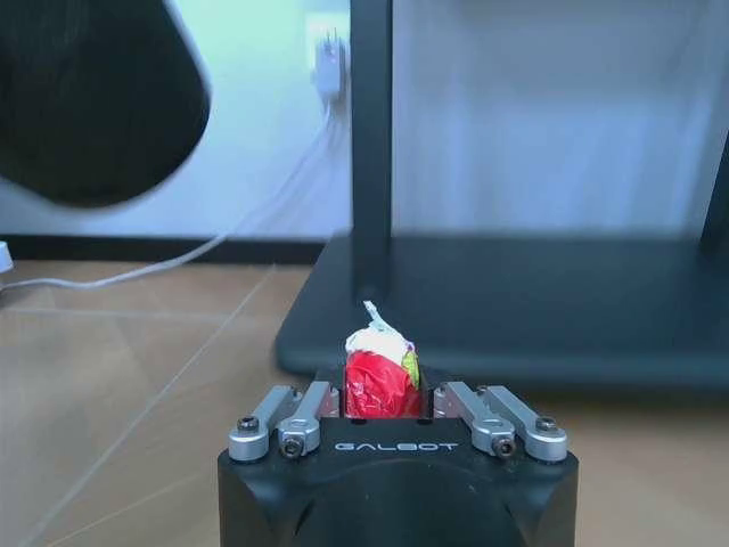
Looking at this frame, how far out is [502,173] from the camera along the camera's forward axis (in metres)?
0.769

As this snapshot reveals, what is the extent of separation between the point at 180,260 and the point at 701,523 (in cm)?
85.5

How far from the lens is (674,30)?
2.184 feet

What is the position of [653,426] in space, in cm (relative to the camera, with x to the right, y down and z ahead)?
(28.9, 14.8, 43.3)

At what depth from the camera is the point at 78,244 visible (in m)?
0.927

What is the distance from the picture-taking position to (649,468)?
38.4 cm

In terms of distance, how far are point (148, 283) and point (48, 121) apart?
1.988ft

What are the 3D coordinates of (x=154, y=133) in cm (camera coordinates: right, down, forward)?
(-14.6, -10.2, 31.5)

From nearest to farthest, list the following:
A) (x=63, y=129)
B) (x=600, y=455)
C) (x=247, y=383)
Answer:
(x=63, y=129) → (x=600, y=455) → (x=247, y=383)

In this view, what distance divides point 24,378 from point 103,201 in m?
0.343

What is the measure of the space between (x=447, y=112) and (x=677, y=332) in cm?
48.5

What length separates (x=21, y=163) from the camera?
0.921 feet

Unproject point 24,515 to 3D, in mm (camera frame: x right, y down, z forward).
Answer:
(-268, 191, 354)

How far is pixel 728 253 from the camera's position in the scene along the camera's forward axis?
637 millimetres

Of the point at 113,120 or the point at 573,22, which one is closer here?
the point at 113,120

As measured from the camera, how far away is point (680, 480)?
1.220ft

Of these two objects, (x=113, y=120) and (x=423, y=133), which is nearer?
(x=113, y=120)

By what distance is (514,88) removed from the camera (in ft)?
2.366

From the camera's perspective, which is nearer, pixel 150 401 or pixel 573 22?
pixel 150 401

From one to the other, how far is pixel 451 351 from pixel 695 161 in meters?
0.616

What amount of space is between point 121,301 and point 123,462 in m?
0.409

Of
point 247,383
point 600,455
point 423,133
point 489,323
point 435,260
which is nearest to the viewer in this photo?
point 600,455

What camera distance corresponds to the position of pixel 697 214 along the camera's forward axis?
748 mm
